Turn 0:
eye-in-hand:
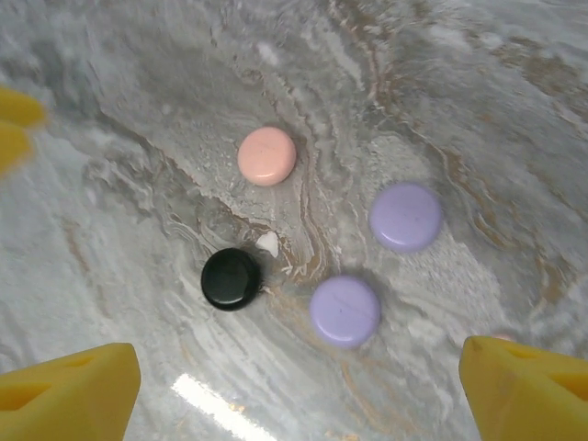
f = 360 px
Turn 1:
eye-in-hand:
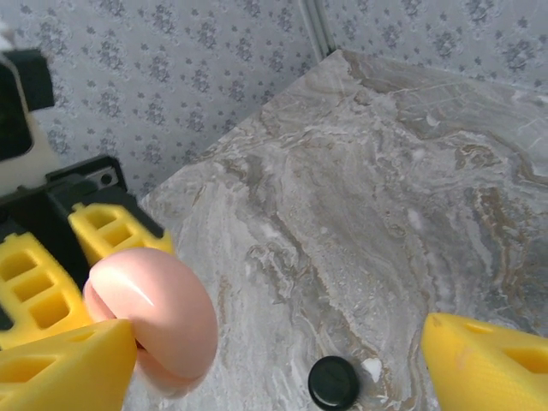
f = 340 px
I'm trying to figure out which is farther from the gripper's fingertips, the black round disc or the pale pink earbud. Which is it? The black round disc
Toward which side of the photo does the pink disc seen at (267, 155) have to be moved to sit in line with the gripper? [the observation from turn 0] Right
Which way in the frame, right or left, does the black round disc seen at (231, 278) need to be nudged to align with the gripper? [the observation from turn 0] Right
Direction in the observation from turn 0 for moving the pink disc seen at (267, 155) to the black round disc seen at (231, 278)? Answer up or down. Down
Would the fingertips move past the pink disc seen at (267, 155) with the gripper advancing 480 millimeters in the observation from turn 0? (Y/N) Y
